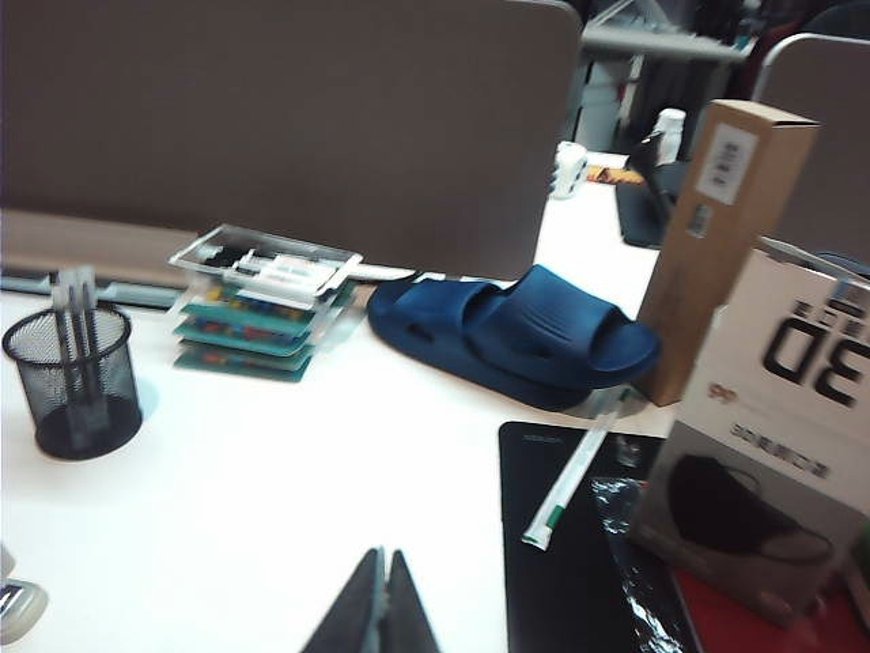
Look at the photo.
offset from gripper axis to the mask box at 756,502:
0.207 meters right and 0.226 meters down.
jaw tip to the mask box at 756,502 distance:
0.380 meters.
